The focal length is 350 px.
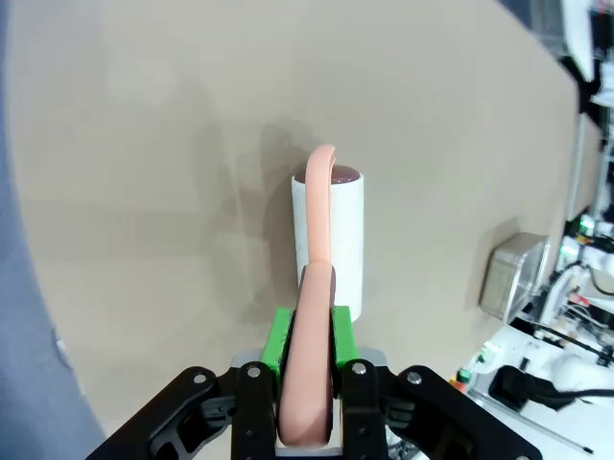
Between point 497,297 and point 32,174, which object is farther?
point 497,297

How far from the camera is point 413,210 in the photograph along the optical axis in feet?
1.060

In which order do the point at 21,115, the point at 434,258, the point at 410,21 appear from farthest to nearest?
the point at 434,258 > the point at 410,21 > the point at 21,115

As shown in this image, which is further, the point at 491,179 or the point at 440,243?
the point at 491,179

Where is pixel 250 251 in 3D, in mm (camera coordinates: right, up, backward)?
(-36, -11, -225)

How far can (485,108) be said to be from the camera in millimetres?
372

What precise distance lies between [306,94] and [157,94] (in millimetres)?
97

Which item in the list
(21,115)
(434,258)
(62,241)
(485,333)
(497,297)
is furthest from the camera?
(485,333)

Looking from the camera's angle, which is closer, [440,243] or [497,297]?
[440,243]

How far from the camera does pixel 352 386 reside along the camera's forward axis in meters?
0.097

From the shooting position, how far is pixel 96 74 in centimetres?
13.7

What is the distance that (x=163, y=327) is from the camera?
0.655ft

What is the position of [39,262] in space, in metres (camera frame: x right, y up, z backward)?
(-0.138, -0.014, -0.143)

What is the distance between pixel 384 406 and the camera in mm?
102

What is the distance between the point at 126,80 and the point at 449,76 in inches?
11.68

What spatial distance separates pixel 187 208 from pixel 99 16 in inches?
4.65

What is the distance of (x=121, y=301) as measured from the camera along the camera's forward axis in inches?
7.03

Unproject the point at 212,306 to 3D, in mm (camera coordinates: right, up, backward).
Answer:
(-61, -46, -218)

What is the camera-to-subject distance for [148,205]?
17.5 centimetres

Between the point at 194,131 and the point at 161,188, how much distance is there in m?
0.036

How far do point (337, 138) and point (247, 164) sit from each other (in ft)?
0.239

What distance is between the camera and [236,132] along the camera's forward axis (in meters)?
0.195

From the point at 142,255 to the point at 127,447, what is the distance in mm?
126
